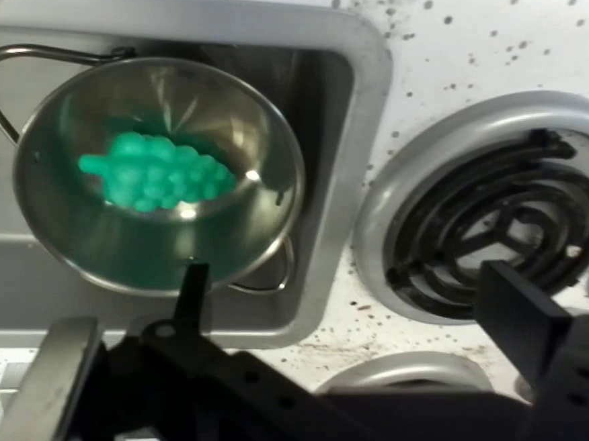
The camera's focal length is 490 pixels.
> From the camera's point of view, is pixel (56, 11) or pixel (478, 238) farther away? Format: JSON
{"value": "pixel (478, 238)"}
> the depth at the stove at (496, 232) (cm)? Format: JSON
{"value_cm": 24.7}
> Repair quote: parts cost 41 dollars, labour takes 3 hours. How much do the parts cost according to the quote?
41 dollars
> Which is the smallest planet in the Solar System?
Mercury
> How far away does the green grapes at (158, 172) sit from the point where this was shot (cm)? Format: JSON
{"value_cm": 21.7}
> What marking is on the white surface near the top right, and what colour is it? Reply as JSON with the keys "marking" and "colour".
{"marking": "speckles", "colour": "grey"}
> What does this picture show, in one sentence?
A robot's gripper is above a toy kitchen where a shiny metal pot holding a bunch of green toy grapes sits in a grey sink, next to a stove burner.
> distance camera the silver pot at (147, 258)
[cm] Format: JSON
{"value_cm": 24.0}
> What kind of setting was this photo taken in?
It looks like a kitchen or play kitchen, with a sink and a stovetop.
